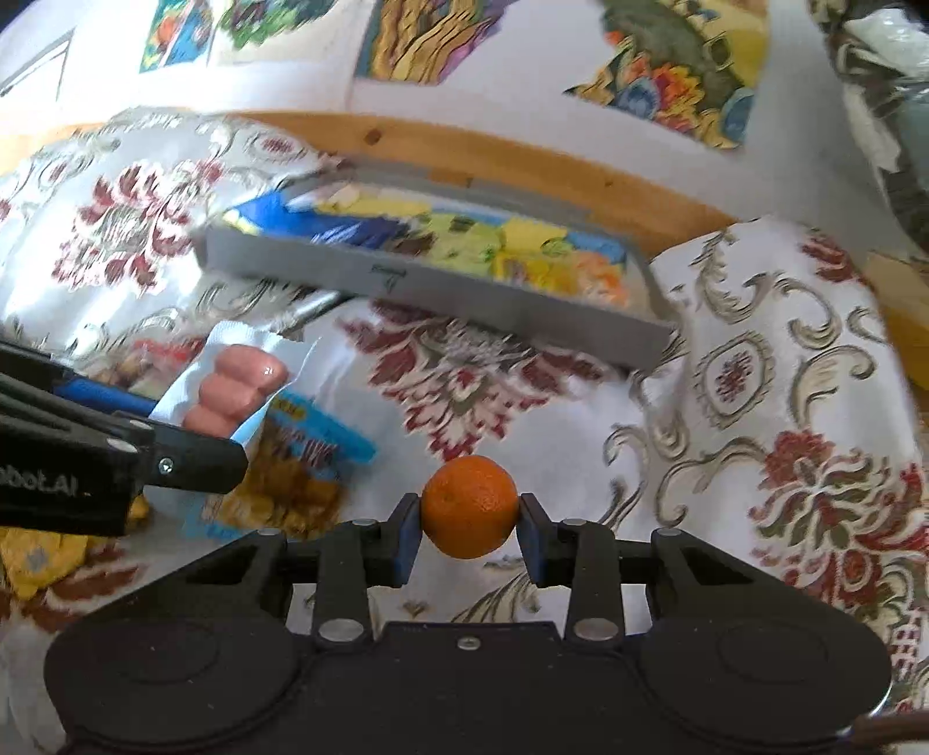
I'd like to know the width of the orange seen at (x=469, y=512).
3.2 cm.
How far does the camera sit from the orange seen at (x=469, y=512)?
12.9 cm.
